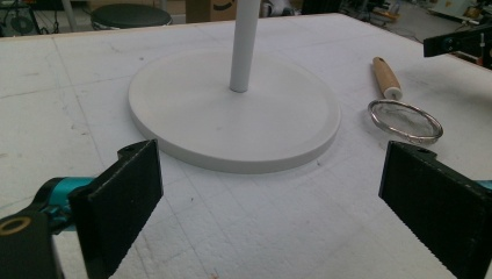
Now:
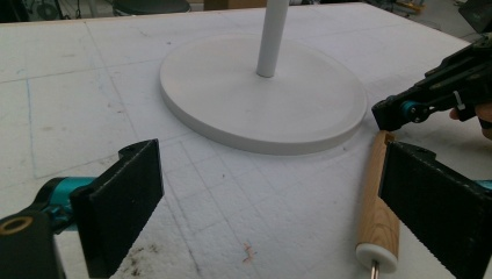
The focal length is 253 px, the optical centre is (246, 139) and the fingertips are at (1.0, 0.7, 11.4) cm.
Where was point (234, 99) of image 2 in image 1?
[206, 116]
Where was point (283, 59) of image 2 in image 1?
[258, 73]
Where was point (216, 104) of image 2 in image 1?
[186, 122]
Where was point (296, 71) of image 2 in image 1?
[270, 85]
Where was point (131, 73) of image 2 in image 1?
[99, 92]
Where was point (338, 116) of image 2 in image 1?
[312, 130]
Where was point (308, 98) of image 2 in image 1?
[281, 112]
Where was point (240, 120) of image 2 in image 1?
[211, 139]
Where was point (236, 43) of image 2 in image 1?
[210, 57]
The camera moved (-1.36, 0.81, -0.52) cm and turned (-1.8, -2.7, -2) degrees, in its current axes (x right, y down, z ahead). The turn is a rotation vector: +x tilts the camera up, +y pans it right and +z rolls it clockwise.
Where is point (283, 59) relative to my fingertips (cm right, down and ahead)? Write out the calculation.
Same point in image 1: (258, 73)
Lens distortion: small, but the point shifts too little to triangulate reliably
Depth ≈ 29.6 cm
Right of the camera = (x - centre x) × depth / focal length = (283 - 246) × 29.6 / 253 = 4.3 cm
Down from the camera = (y - centre y) × depth / focal length = (59 - 139) × 29.6 / 253 = -9.4 cm
Offset = (right, down, depth) - fingertips = (4.3, -9.4, 29.6) - (1.0, 0.7, 11.4) = (3.3, -10.1, 18.2) cm
If I closed now, would that point be between the fingertips? no
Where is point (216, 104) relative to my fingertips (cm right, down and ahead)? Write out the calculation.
Same point in image 1: (186, 122)
Lens distortion: small
Without the rotation = (186, 122) rotated by (1.8, 2.7, 2) degrees = (199, 112)
Disparity in x = 199 - 216 = -17 px
Pixels from centre = 199 - 246 = -47 px
Depth = (focal length × move right - pixels from centre × move ahead) / disparity = (253 × (-1.36) - (-47) × (-0.52)) / (-17) = (-344.08 - 24.44) / (-17) = -368.52 / (-17) = 21.7 cm
Right of the camera = (x - centre x) × depth / focal length = (216 - 246) × 21.7 / 253 = -2.6 cm
Down from the camera = (y - centre y) × depth / focal length = (104 - 139) × 21.7 / 253 = -3.0 cm
Offset = (right, down, depth) - fingertips = (-2.6, -3.0, 21.7) - (1.0, 0.7, 11.4) = (-3.6, -3.7, 10.3) cm
If I closed now, would that point be between the fingertips? no
